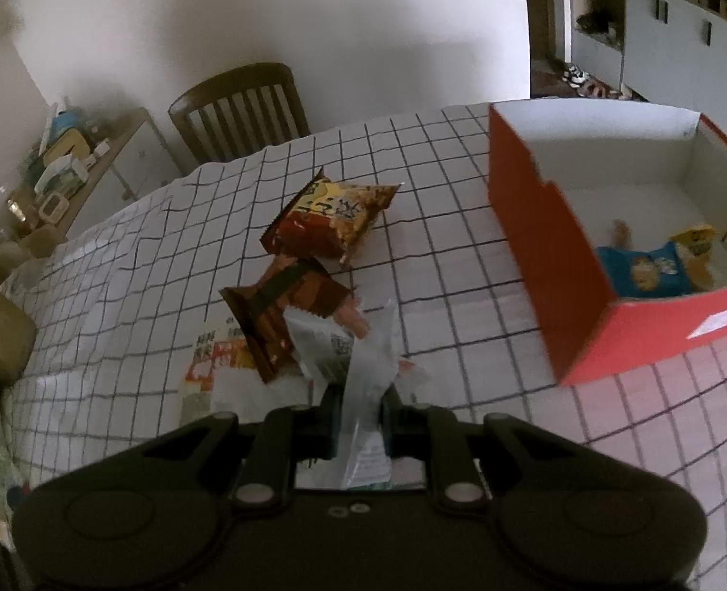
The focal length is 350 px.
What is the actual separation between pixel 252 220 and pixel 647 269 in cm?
41.1

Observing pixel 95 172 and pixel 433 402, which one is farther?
pixel 95 172

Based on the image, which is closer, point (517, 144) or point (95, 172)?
point (517, 144)

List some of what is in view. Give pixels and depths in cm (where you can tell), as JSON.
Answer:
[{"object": "orange bag", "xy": [331, 218], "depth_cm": 28.8}, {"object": "brown bag", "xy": [278, 320]}, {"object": "red box", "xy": [550, 289], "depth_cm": 22.1}, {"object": "blue packet", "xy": [644, 269], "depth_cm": 20.8}]

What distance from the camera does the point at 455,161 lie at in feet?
1.283

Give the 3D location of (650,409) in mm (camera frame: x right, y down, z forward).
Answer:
(214, 82, 189)

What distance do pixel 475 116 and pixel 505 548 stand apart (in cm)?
52.4

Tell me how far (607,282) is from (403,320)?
168mm

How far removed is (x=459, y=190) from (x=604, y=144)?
0.170m

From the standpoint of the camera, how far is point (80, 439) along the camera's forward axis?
27.9 cm

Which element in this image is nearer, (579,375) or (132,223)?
(579,375)

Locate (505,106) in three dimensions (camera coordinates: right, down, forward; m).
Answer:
(0.122, -0.163, 0.256)

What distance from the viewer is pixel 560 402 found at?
8.47 inches

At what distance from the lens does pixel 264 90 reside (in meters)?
0.911

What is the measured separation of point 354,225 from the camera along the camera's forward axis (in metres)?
0.294

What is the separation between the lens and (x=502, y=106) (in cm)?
25.6

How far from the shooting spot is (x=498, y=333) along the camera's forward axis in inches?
10.17

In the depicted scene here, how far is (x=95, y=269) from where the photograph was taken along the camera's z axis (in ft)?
1.501
